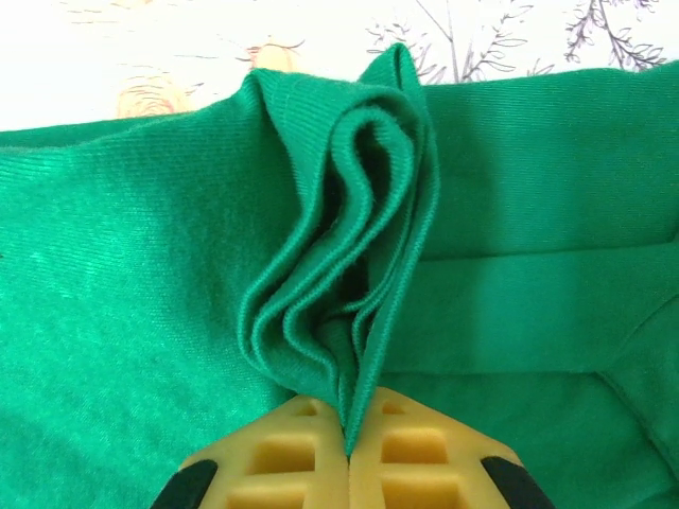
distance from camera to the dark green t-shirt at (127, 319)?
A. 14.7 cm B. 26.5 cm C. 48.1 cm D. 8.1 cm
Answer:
D. 8.1 cm
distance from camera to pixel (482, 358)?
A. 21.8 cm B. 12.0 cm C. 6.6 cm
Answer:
B. 12.0 cm
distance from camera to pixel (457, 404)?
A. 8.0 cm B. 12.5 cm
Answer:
B. 12.5 cm
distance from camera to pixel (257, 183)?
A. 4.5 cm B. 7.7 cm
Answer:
B. 7.7 cm
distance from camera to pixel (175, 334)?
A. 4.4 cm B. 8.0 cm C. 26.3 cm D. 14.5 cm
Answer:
B. 8.0 cm
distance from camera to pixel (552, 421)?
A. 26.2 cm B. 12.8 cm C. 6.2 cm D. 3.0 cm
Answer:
B. 12.8 cm
